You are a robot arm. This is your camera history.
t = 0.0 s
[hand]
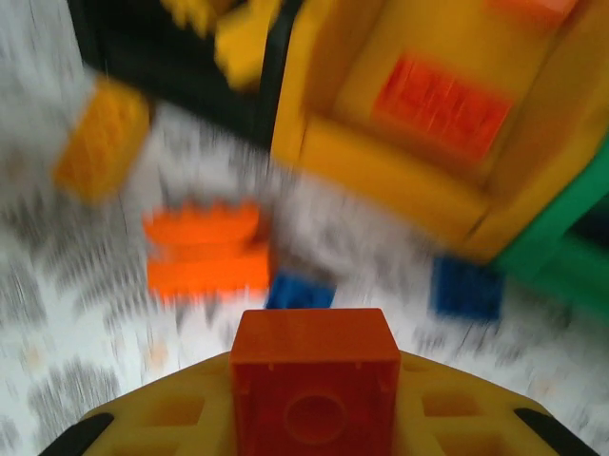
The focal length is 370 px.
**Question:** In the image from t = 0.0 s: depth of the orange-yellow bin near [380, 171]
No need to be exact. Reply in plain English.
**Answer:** The image puts the orange-yellow bin near [380, 171] at a depth of 172 mm.

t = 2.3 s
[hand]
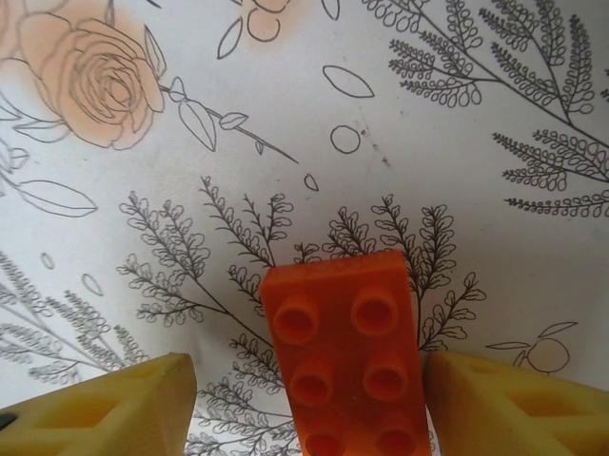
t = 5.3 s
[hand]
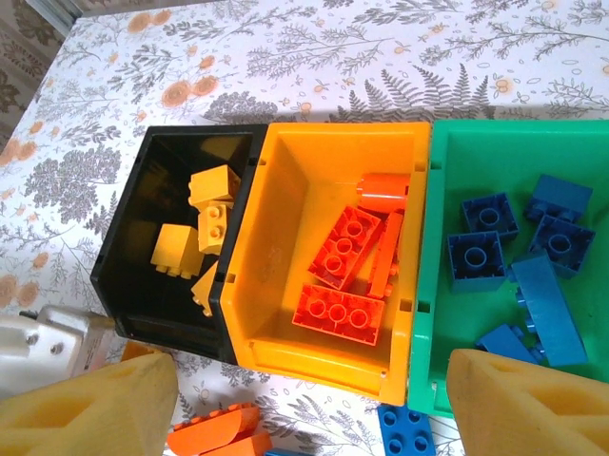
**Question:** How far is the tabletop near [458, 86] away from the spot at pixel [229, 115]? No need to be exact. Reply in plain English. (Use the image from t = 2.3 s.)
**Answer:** Measured point to point, the tabletop near [458, 86] and the spot at pixel [229, 115] are 47 mm apart.

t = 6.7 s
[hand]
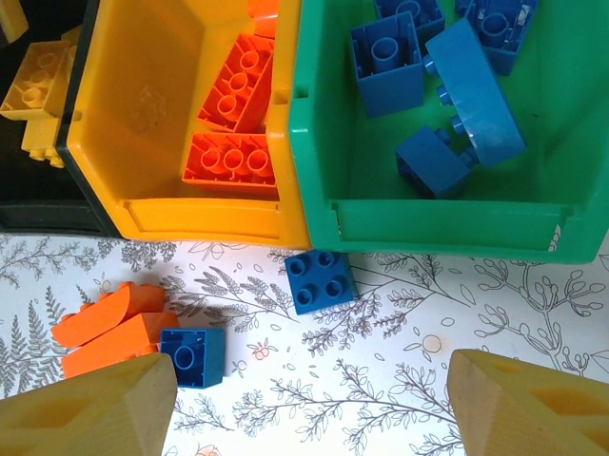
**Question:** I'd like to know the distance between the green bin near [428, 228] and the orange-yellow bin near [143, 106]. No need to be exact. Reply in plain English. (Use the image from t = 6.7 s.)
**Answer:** distance from the green bin near [428, 228] to the orange-yellow bin near [143, 106] is roughly 180 mm

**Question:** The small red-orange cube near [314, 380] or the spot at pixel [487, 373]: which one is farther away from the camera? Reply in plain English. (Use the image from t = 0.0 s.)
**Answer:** Of the pair the small red-orange cube near [314, 380] and the spot at pixel [487, 373], the one farther out is the spot at pixel [487, 373].

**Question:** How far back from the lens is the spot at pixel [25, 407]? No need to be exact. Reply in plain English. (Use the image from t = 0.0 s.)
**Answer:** The z-distance from the camera to the spot at pixel [25, 407] is 220 mm.

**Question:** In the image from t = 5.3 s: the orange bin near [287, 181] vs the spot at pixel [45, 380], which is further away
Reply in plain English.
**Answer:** Seen from the camera, of the orange bin near [287, 181] and the spot at pixel [45, 380] the further one is the orange bin near [287, 181].

